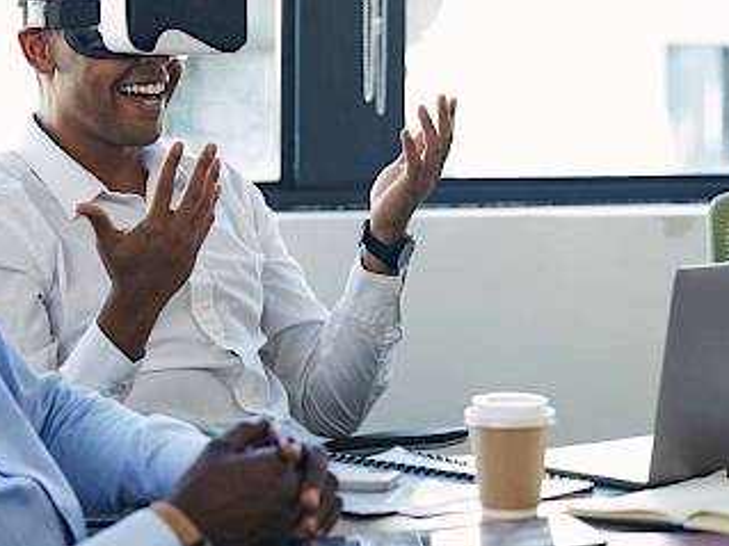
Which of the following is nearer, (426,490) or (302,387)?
(426,490)

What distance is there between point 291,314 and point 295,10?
0.85 meters

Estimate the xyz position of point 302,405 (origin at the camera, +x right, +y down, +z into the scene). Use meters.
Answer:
(-0.09, 0.19, 2.81)

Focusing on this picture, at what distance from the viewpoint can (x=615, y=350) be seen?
11.7 ft

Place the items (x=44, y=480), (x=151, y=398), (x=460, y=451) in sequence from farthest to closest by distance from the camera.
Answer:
(x=460, y=451), (x=151, y=398), (x=44, y=480)

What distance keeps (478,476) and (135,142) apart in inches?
35.2

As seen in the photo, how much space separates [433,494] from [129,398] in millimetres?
673

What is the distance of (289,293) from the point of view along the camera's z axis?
2.87 m

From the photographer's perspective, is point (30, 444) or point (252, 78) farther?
point (252, 78)

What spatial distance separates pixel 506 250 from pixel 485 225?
0.06m

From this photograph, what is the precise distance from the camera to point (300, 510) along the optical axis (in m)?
1.80

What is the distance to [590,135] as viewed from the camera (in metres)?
3.75

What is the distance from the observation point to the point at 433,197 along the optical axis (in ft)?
11.9

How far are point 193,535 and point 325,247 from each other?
1725 mm

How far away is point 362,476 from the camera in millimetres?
2091

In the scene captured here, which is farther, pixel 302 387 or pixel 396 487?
pixel 302 387

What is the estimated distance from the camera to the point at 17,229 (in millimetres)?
2542

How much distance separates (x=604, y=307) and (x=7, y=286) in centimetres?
138

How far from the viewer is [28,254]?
254 cm

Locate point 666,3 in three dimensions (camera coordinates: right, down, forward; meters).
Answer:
(0.58, -0.52, 3.78)

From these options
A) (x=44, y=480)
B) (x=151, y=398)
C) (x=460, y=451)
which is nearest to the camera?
(x=44, y=480)

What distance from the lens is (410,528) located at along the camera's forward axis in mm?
1889

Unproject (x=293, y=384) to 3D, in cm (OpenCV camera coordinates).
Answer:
(-10, 16, 284)
